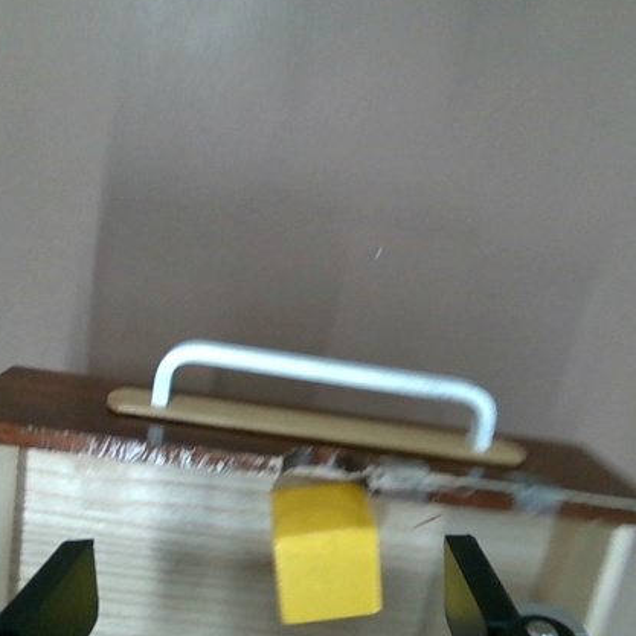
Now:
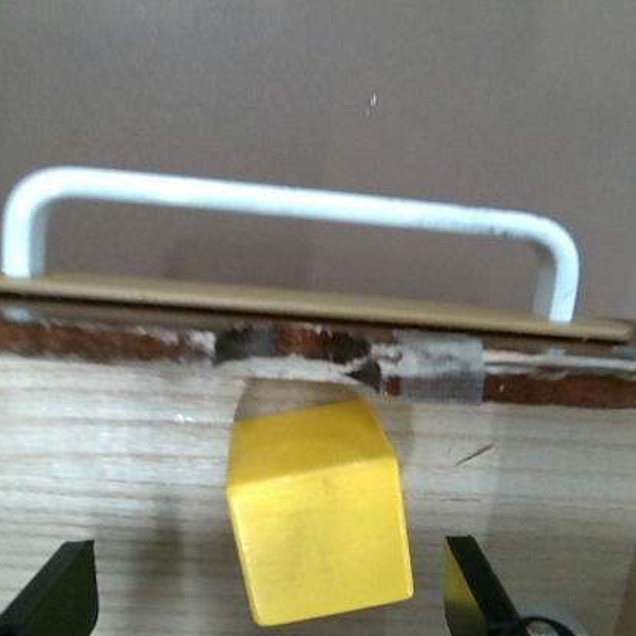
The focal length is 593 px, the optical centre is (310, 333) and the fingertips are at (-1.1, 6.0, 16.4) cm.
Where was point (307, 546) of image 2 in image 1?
[318, 577]
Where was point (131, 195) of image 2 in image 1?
[231, 364]
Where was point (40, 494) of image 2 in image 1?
[141, 529]
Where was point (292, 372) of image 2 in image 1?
[317, 472]
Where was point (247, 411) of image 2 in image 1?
[282, 483]
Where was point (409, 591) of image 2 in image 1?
[378, 609]
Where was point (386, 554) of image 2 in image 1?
[365, 585]
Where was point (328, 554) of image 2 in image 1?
[330, 583]
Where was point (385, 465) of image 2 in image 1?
[368, 531]
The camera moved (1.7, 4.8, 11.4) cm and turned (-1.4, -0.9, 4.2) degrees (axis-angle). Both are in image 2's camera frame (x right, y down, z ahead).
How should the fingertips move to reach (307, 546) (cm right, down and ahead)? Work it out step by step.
Same point in image 1: (318, 577)
Lens distortion: small
Corrected for the turn = (318, 577) rotated by (1.4, 0.9, -4.2) degrees = (344, 559)
Shift in x = 344 - 307 = 37 px
Pixels from centre = 344 - 310 = 34 px
Depth = (focal length * move right - pixels from centre * move ahead) / shift = (593 * 1.7 - 34 * 11.4) / 37 = (1008.1 - 387.6) / 37 = 620.5 / 37 = 16.8 cm
Right of the camera = (x - centre x) * depth / focal length = (307 - 310) * 16.8 / 593 = -0.1 cm
Down from the camera = (y - centre y) * depth / focal length = (546 - 333) * 16.8 / 593 = 6.0 cm
From the fingertips = (right, down, depth) - fingertips = (-0.1, 6.0, 16.8) - (-1.1, 6.0, 16.4) = (1.0, 0.0, 0.4) cm
Would closing now pinch that exact spot? yes
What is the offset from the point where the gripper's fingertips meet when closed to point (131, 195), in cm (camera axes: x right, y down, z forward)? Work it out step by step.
Same point in image 1: (231, 364)
Lens distortion: small
Corrected for the turn = (231, 364) rotated by (1.4, 0.9, -4.2) degrees = (242, 355)
Shift in y = 355 - 195 = 160 px
Pixels from centre = 355 - 333 = 22 px
Depth = (focal length * move down - pixels from centre * move ahead) / shift = (593 * 4.8 - 22 * 11.4) / 160 = (2846.4 - 250.8) / 160 = 2595.6 / 160 = 16.2 cm
Right of the camera = (x - centre x) * depth / focal length = (131 - 310) * 16.2 / 593 = -4.9 cm
Down from the camera = (y - centre y) * depth / focal length = (195 - 333) * 16.2 / 593 = -3.8 cm
From the fingertips = (right, down, depth) - fingertips = (-4.9, -3.8, 16.2) - (-1.1, 6.0, 16.4) = (-3.8, -9.8, -0.2) cm
Would closing now pinch that exact spot? no
